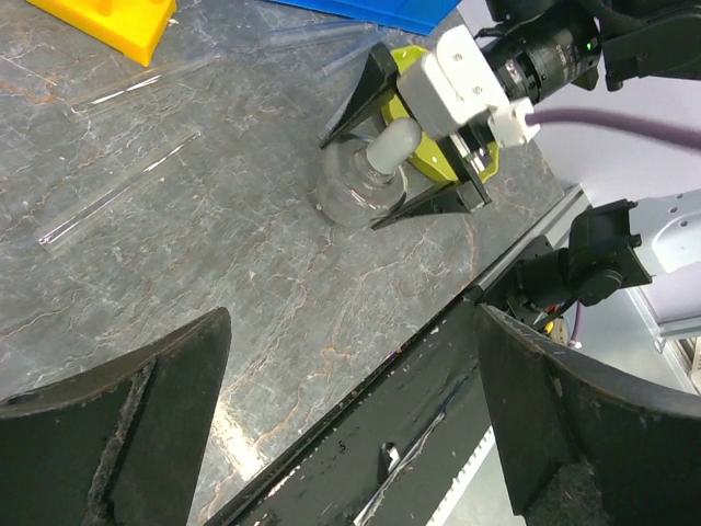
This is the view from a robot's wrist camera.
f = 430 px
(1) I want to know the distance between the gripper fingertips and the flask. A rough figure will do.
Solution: 22 centimetres
